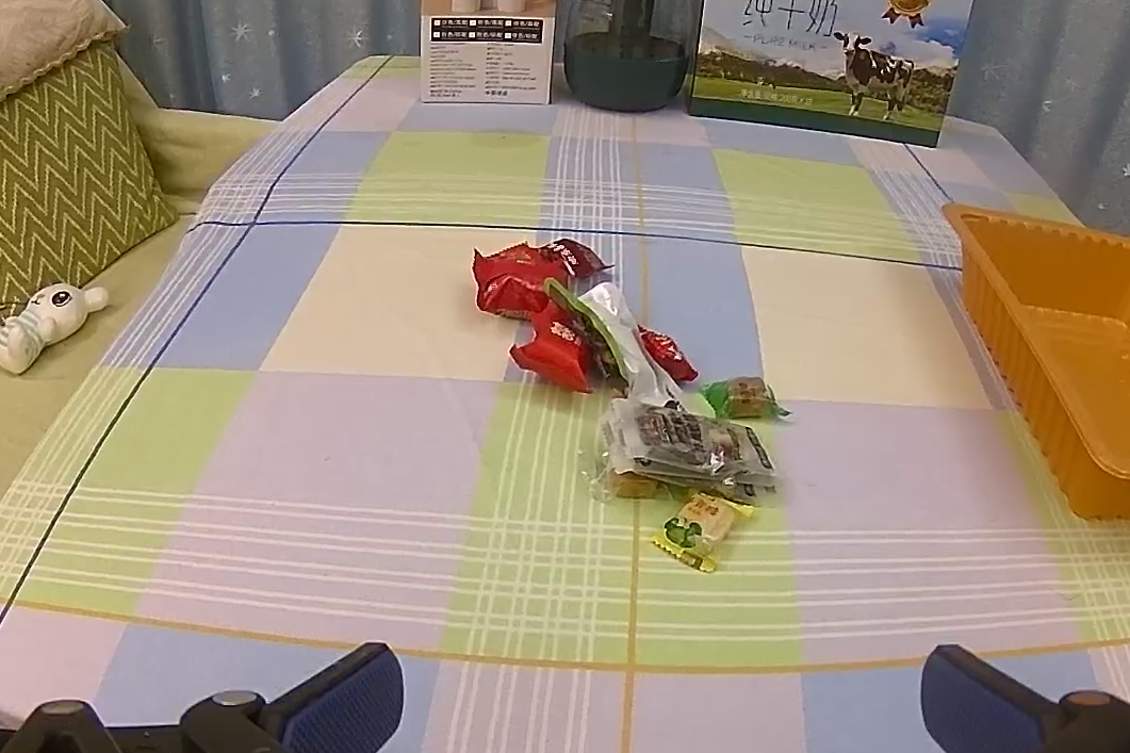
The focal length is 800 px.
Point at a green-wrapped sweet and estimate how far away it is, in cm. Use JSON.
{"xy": [740, 397], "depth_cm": 40.7}
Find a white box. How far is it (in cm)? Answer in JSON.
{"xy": [493, 14], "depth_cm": 60.9}
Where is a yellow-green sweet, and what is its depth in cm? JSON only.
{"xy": [703, 527], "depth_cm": 34.2}
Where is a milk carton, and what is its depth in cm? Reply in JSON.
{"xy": [834, 35], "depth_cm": 64.5}
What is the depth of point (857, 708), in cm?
30.1
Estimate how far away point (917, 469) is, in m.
0.405
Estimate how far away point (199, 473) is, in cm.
32.5
